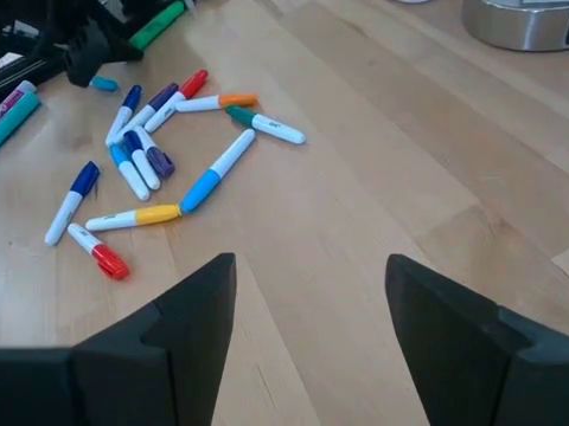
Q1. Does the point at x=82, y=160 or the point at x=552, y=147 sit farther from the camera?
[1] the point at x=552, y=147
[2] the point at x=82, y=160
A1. 2

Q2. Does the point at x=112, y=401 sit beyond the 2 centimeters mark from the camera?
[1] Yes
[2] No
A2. 1

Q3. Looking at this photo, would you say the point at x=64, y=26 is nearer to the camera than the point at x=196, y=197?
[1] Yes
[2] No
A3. 2

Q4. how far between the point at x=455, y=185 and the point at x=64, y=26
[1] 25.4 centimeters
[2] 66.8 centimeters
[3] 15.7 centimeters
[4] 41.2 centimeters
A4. 4

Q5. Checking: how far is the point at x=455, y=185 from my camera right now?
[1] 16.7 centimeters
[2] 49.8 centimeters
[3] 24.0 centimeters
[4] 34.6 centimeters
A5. 3

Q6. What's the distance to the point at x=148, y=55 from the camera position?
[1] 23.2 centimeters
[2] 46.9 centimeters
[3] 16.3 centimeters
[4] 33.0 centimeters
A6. 2

